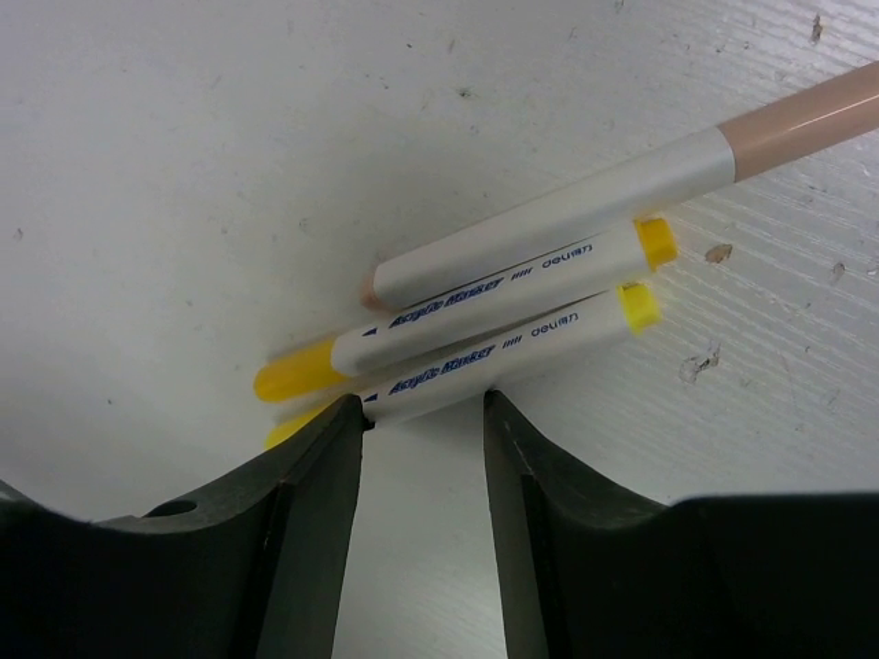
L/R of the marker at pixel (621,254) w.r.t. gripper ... right
